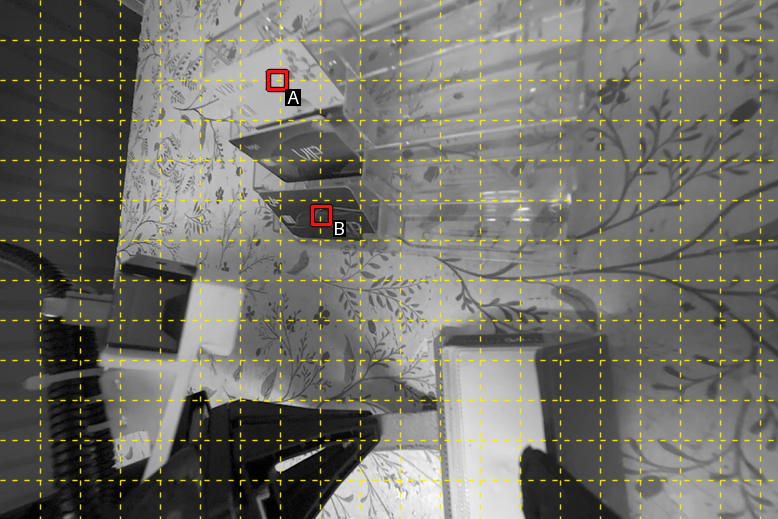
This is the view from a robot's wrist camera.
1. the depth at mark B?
0.225 metres
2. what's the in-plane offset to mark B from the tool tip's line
left 0.025 metres, up 0.025 metres
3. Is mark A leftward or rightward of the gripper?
left
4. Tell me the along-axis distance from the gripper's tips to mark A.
0.145 metres
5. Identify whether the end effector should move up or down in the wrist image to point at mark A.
up
